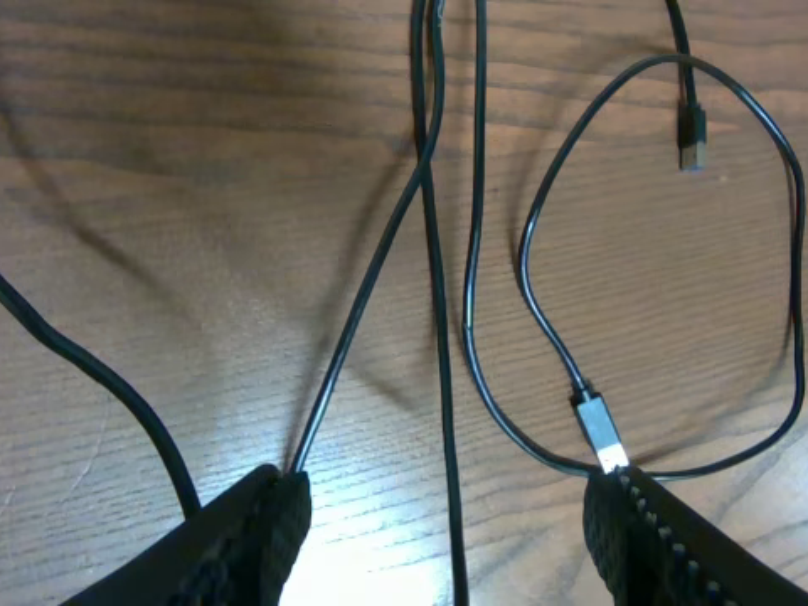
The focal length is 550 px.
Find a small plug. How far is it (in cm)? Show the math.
Position in the image: (691, 115)
Endpoints: (691, 105), (691, 170)
Size in pixels = 170 - 105 = 65 px
Physical size ≈ 3.5 cm
Depth = focal length * physical size / size in pixels = 550 * 3.5 / 65 = 29.6 cm
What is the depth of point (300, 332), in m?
0.222
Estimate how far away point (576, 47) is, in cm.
27.3
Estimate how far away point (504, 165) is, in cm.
25.7
